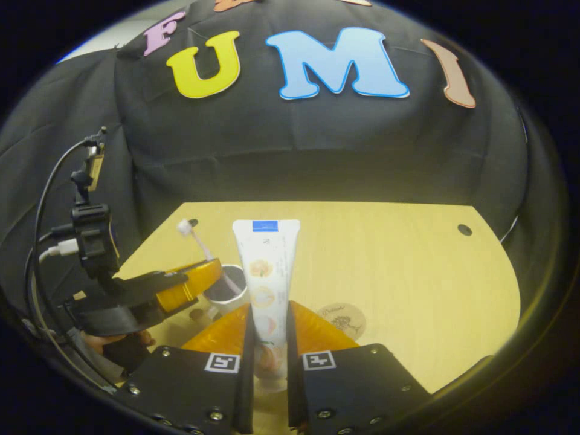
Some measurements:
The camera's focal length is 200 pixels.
The pale wooden desktop at (x=395, y=272) — depth in centimetres?
32.5 cm
Which of pixel (x=206, y=138) or the round brown coaster at (x=344, y=319) is the shorter distance from the camera?
the round brown coaster at (x=344, y=319)
What distance is the white toothpaste tube at (x=266, y=266) from the camera at in centimetres?
11.1 cm
distance camera pixel (x=347, y=233)
Use centimetres.
44.8 cm
Looking from the camera, how much further away is pixel (x=432, y=203) than pixel (x=234, y=262) in centimetres?
10.9 cm
100 cm — is pixel (x=411, y=150) closer than that to the camera? (Y/N)
Y
